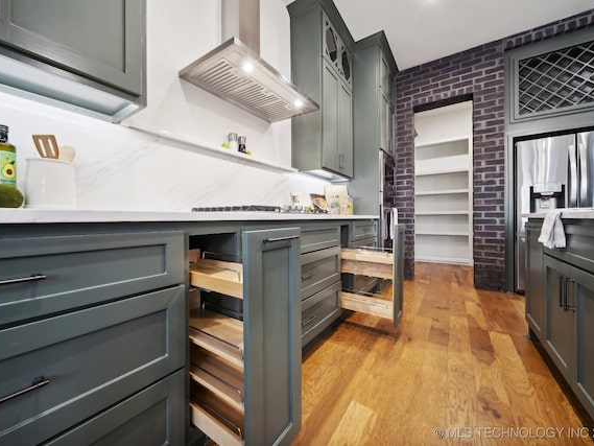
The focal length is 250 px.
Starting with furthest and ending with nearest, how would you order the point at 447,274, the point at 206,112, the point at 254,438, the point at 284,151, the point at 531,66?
the point at 447,274 → the point at 531,66 → the point at 284,151 → the point at 206,112 → the point at 254,438

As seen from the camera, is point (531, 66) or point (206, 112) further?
point (531, 66)

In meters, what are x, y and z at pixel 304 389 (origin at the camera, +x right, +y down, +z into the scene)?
(0.03, 0.85, 1.29)

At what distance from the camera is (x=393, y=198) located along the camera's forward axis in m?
3.73

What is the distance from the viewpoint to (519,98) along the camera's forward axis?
10.1 feet

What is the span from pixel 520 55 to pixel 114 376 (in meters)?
4.59

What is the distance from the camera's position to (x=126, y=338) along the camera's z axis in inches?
27.4

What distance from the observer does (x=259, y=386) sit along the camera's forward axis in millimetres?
745

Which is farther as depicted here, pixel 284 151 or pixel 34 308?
pixel 284 151

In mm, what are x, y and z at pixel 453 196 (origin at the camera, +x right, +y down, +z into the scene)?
(3054, -510, 5030)

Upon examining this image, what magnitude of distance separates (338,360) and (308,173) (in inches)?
69.3

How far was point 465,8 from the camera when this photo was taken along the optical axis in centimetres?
268

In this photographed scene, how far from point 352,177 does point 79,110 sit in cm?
253

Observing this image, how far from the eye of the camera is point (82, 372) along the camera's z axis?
24.0 inches

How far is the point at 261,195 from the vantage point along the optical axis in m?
2.06

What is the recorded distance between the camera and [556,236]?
124 cm

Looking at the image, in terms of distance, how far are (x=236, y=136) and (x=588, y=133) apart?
3.46 m

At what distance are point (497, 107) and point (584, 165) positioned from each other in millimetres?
1096

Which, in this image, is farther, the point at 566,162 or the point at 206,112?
the point at 566,162

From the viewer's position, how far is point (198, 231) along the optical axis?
0.91 meters

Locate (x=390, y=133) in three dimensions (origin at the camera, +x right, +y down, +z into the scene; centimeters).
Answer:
(127, -122, 346)

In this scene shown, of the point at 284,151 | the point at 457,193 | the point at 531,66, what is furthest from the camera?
the point at 457,193

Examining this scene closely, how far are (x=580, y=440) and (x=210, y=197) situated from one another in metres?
2.05
